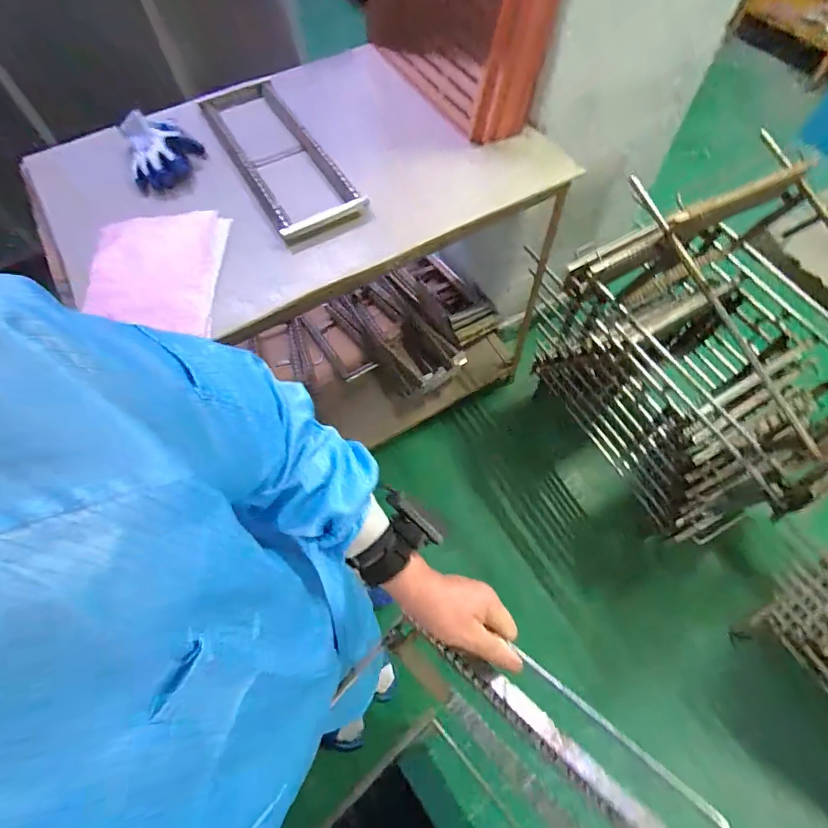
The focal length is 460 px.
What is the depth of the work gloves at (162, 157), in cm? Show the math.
Edges: (118, 126), (187, 181)
Real size ≈ 18.9 cm
Size in the image = √((187 - 118)² + (181 - 126)²) = 88 px
Depth = focal length × real size / size in the image = 460 × 18.9 / 88 = 98.8 cm
